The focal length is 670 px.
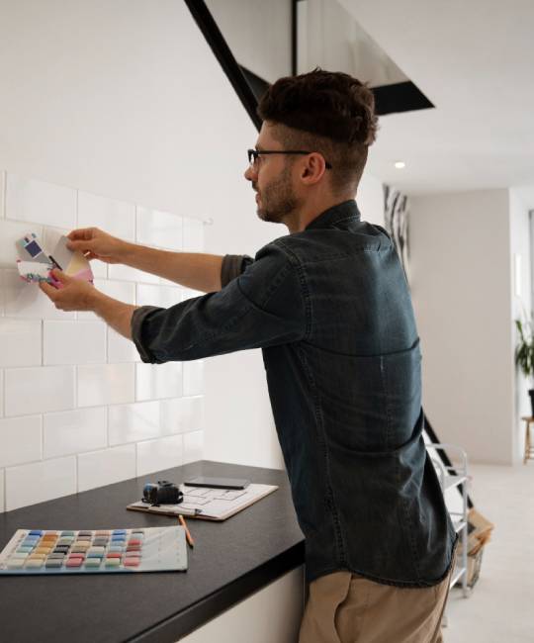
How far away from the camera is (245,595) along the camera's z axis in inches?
44.1

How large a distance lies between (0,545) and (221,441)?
51.6 inches

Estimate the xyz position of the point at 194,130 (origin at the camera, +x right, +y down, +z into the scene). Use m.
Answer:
(-0.24, -0.64, 2.25)

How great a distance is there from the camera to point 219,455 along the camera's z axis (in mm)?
2471

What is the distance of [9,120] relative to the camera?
5.05ft

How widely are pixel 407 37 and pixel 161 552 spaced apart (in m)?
2.79

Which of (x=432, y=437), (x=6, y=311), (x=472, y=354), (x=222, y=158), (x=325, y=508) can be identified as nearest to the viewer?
(x=325, y=508)

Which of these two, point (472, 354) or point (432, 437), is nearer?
point (432, 437)

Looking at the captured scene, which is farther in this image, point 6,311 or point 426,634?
point 6,311

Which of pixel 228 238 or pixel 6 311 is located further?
pixel 228 238

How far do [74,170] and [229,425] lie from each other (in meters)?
1.20

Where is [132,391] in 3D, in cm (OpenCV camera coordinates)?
(-37, 19, 184)

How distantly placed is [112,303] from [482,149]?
181 inches

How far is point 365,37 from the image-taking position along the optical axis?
4496mm

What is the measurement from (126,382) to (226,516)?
56 centimetres

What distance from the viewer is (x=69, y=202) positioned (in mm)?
1658

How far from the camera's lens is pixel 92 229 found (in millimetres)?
1617

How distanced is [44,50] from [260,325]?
1015 millimetres

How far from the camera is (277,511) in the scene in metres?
1.48

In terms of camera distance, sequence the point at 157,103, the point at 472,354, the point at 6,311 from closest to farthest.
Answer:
the point at 6,311 → the point at 157,103 → the point at 472,354

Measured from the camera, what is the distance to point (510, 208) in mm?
6719

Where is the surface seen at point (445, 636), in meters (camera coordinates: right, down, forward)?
(0.79, 1.40, 3.00)

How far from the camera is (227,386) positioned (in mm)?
2545
